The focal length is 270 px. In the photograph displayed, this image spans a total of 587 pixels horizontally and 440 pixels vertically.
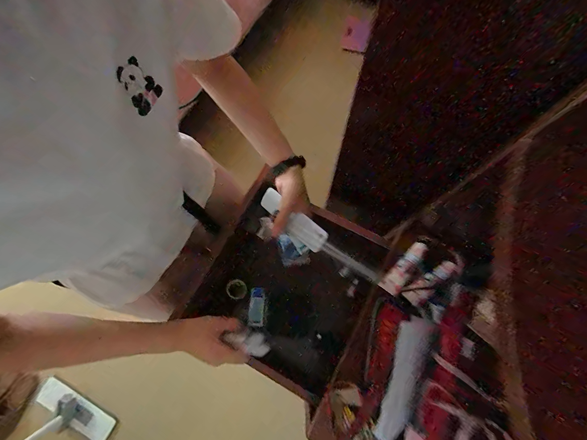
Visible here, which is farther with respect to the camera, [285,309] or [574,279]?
[285,309]

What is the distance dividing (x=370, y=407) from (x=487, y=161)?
37.7 cm

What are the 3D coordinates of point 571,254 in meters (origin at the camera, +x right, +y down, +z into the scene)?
(0.300, 0.038, 0.292)

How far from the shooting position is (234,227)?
49.5cm

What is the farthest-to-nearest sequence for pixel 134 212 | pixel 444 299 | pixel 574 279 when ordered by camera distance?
pixel 134 212 > pixel 444 299 > pixel 574 279

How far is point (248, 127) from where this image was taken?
0.465 metres

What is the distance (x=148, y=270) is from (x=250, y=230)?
0.587 ft

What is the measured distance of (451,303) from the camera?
405 millimetres

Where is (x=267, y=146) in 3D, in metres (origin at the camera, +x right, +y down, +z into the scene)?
(-0.045, -0.128, 0.470)

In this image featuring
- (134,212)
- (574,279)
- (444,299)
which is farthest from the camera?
(134,212)

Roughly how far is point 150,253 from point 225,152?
0.702 feet

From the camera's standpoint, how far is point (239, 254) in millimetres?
492

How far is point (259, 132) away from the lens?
1.526 ft

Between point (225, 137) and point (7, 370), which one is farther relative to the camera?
point (225, 137)

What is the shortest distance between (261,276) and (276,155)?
8.48 inches

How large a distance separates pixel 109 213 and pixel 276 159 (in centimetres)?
28.6

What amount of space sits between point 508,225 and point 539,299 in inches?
3.82

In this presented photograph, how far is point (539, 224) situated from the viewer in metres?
0.304

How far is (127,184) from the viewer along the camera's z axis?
1.482ft

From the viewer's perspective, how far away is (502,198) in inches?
12.82

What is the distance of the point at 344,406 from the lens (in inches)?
16.45

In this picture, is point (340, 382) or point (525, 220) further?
point (340, 382)

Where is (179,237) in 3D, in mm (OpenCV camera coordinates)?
(-200, 30, 478)
